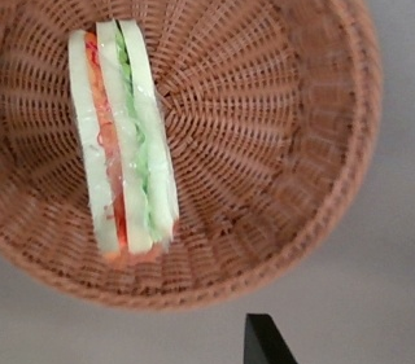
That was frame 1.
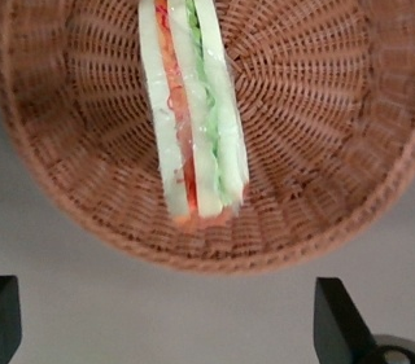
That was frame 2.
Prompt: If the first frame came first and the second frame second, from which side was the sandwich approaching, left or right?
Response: Left

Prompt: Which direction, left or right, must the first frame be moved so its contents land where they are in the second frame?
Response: Right

